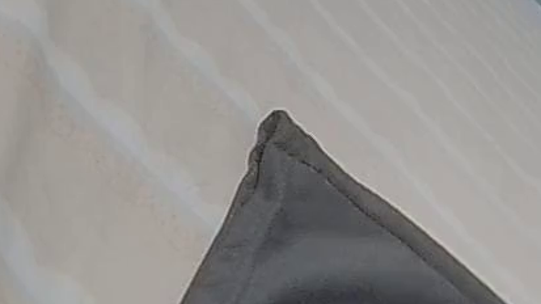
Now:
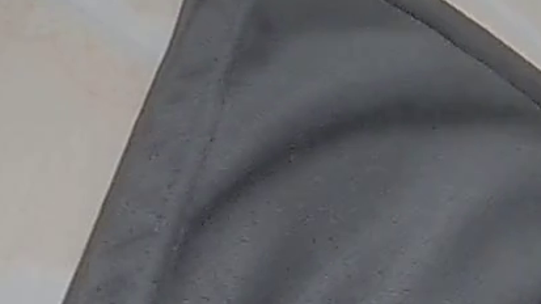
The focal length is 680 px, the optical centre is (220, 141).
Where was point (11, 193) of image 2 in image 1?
[121, 295]
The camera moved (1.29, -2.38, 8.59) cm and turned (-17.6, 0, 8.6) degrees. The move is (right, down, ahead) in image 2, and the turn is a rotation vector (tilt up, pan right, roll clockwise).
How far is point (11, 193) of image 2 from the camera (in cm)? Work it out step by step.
In image 1: (121, 295)
Lens distortion: small
With the camera's turn undone = (121, 295) rotated by (17.6, 0, -8.6) degrees = (131, 97)
Disparity in x = 131 - 11 = 120 px
Pixels from centre = 131 - 220 = -89 px
Depth = (focal length × move right - pixels from centre × move ahead) / disparity = (680 × 1.29 - (-89) × 8.59) / 120 = (877.2 - (-764.51)) / 120 = 1641.71 / 120 = 13.7 cm
